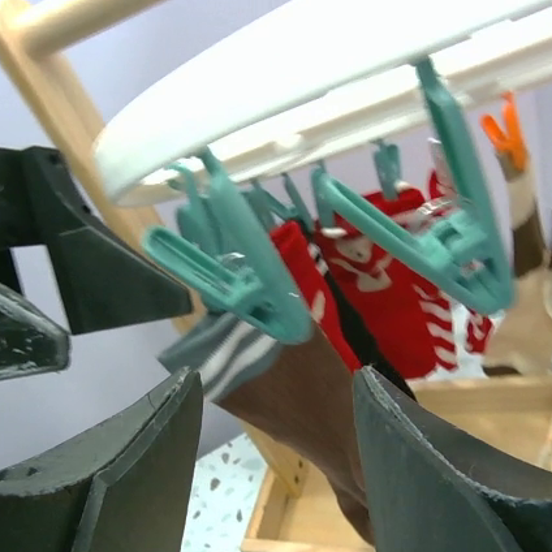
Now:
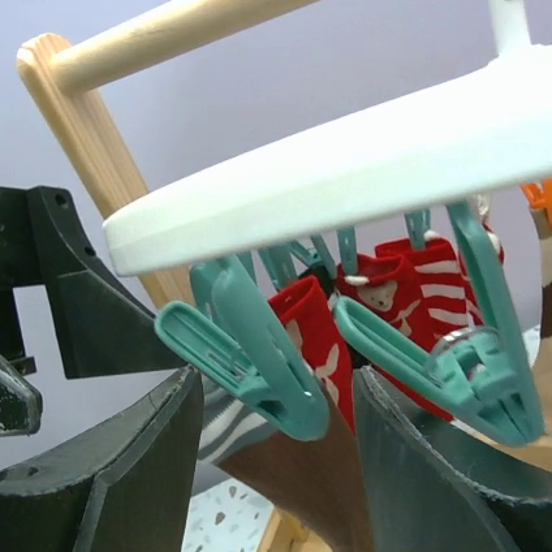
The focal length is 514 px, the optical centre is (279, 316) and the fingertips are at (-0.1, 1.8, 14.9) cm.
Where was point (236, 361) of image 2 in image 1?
[223, 281]
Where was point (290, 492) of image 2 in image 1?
[288, 424]
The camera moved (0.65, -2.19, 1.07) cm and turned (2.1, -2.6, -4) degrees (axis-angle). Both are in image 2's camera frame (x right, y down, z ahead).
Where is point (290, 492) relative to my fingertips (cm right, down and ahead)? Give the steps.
Match in image 1: (288, 424)
Lens distortion: small
Without the rotation = (288, 424) rotated by (-2.1, 2.6, 4) degrees = (303, 445)
Disparity in y = 445 - 492 = -47 px
Pixels from centre = 445 - 316 = 129 px
Depth = (focal length * move down - pixels from centre * move ahead) / disparity = (514 * (-2.19) - 129 * 1.07) / (-47) = (-1125.66 - 138.03) / (-47) = -1263.69 / (-47) = 26.9 cm
Right of the camera = (x - centre x) * depth / focal length = (290 - 279) * 26.9 / 514 = 0.6 cm
Down from the camera = (y - centre y) * depth / focal length = (492 - 316) * 26.9 / 514 = 9.2 cm
From the fingertips = (right, down, depth) - fingertips = (0.6, 9.2, 26.9) - (-0.1, 1.8, 14.9) = (0.7, 7.4, 12.0) cm
Between the fingers? no
